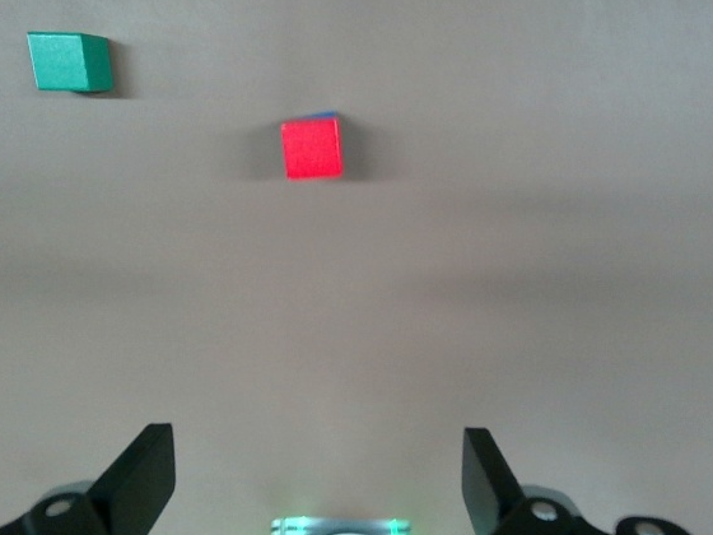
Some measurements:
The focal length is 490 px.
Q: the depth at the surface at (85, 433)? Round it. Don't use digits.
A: sixty-four centimetres
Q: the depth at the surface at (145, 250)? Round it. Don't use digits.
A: fifty-six centimetres
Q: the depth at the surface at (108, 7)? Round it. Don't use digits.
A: forty-seven centimetres
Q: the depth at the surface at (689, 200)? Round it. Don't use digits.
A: fifty-five centimetres
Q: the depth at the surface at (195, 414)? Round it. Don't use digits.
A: sixty-three centimetres
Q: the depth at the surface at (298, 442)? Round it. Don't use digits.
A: sixty-five centimetres
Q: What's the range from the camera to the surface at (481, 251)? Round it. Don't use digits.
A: fifty-six centimetres
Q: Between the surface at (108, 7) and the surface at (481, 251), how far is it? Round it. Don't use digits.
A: forty-six centimetres
